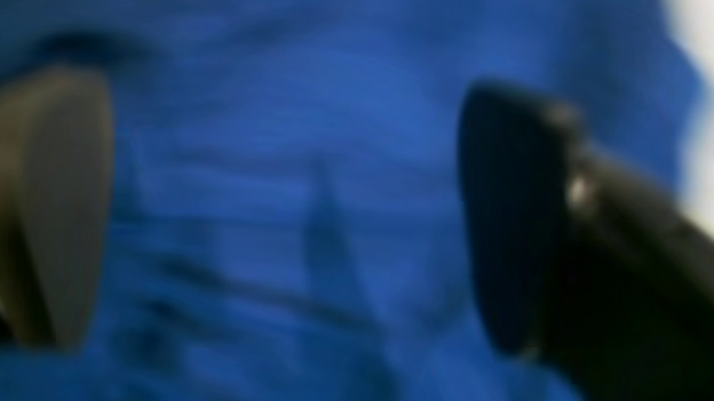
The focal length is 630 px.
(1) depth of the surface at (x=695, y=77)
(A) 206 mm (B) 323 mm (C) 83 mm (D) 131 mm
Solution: B
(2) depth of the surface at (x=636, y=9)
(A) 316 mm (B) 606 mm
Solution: A
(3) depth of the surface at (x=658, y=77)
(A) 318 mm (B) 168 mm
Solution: A
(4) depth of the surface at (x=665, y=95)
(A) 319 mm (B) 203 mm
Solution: A
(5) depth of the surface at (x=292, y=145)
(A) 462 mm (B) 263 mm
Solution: B
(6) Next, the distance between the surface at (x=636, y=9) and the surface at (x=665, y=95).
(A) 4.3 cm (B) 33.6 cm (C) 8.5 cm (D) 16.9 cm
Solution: A
